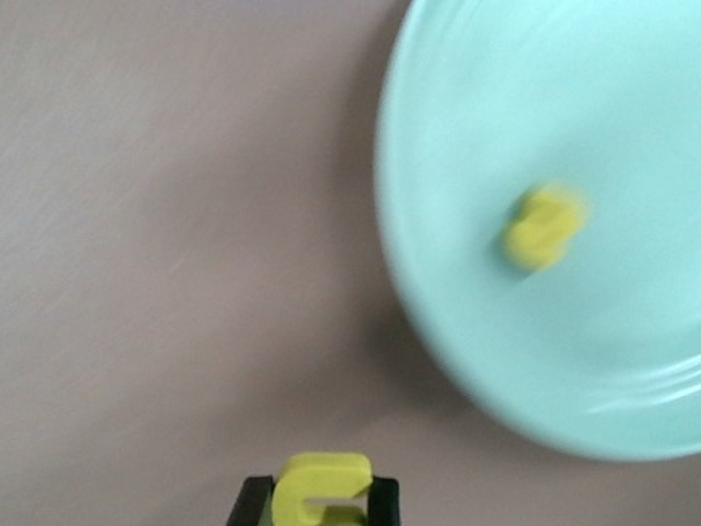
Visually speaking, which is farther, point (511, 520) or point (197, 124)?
point (511, 520)

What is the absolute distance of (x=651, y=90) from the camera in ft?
0.69

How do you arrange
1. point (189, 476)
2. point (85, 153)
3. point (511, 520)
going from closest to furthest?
point (85, 153), point (189, 476), point (511, 520)

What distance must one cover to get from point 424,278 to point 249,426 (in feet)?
0.26

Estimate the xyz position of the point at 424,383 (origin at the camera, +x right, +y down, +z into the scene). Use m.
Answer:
(0.026, 0.042, 0.218)

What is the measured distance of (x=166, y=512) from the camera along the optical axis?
8.34 inches

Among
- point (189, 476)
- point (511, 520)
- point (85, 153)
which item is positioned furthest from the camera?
point (511, 520)

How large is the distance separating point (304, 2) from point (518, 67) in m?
0.07

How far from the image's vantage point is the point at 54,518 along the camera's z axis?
0.21m

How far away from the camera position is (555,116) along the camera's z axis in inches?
8.06

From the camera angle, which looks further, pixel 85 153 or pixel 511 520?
pixel 511 520

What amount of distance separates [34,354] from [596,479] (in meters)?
0.21

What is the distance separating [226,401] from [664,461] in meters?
0.17

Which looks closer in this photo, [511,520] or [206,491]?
[206,491]

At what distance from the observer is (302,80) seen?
0.641 ft

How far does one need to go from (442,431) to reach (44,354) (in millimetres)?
135

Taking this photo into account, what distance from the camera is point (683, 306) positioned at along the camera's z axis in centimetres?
22.4

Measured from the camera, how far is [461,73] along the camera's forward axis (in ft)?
0.64

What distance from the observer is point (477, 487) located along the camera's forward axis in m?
0.23

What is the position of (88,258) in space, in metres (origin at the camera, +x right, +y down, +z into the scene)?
(-0.080, -0.001, 0.195)

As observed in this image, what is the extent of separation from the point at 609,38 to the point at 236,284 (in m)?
0.14

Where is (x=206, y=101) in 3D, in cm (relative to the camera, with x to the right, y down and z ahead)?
(-4.3, -4.9, 19.2)

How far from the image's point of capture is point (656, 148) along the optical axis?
213mm
